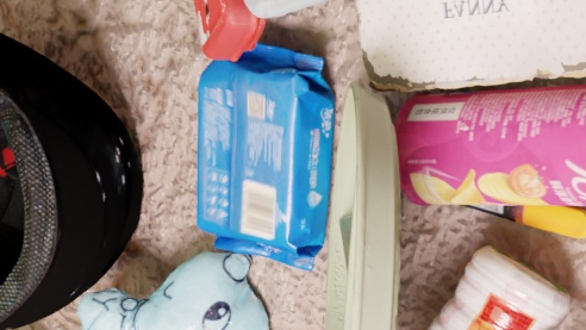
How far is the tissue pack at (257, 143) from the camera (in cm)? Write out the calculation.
Edges: (271, 45), (264, 257)
Actual size: about 14.7 cm
Size in pixels = sqrt((271 - 264)^2 + (257 - 45)^2) = 212 px
Focal length: about 1090 px
Distance from the camera = focal length * actual size / size in pixels = 1090 * 14.7 / 212 = 75.6 cm
